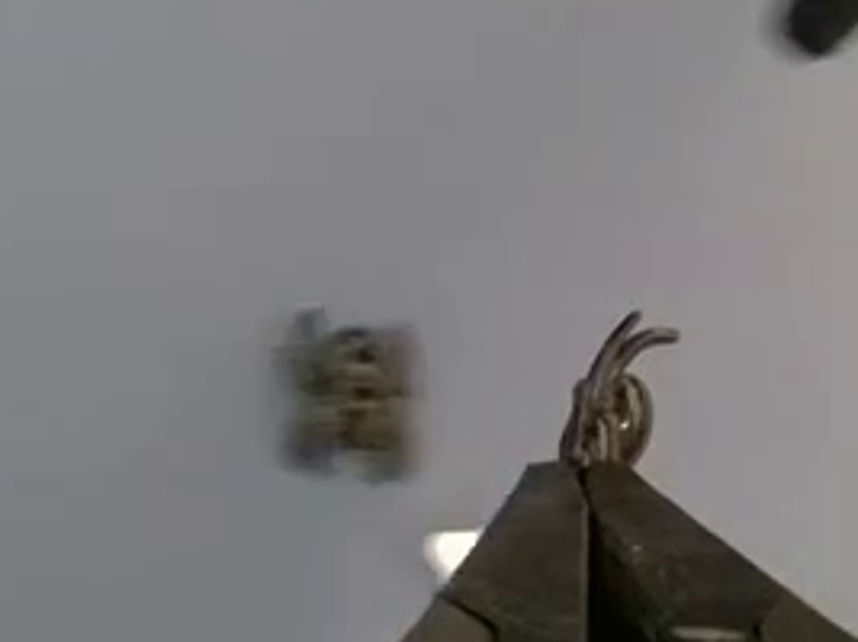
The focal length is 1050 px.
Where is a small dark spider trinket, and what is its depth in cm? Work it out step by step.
Location: (342, 364)
Edge pixels: (295, 392), (414, 397)
Span in pixels = sqrt((414 - 295)**2 + (397 - 392)**2) = 119 px
Real span ~ 2.2 cm
Depth = focal length * real span / span in pixels = 1050 * 2.2 / 119 = 19.4 cm
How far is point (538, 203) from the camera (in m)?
0.220
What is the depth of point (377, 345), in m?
0.190
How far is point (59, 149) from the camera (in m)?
0.179
